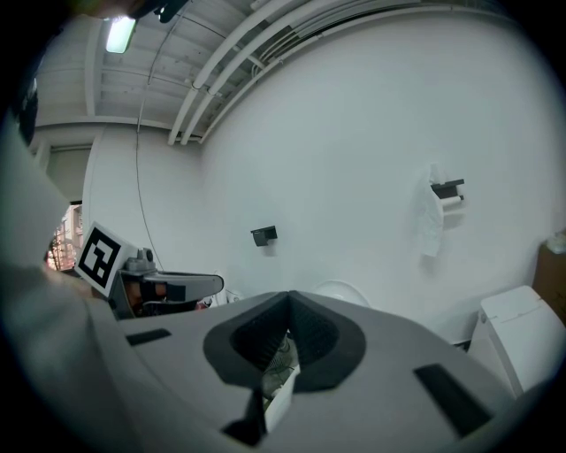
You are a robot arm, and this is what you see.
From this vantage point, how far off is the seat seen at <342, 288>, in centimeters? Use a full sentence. The camera is separated from the seat seen at <342, 288> by 45.9 cm.
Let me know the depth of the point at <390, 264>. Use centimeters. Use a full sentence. The estimated depth of the point at <390, 264> from the camera is 60.2 cm.
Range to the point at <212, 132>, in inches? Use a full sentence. From the viewpoint of this photo, the point at <212, 132> is 60.1 in away.
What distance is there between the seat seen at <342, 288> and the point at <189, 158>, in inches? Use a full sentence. The Euclidean distance from the seat seen at <342, 288> to the point at <189, 158> measures 94.5 in.
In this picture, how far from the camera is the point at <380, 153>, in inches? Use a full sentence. Measured from the camera, the point at <380, 153> is 22.4 in away.
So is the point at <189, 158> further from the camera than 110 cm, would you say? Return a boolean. True
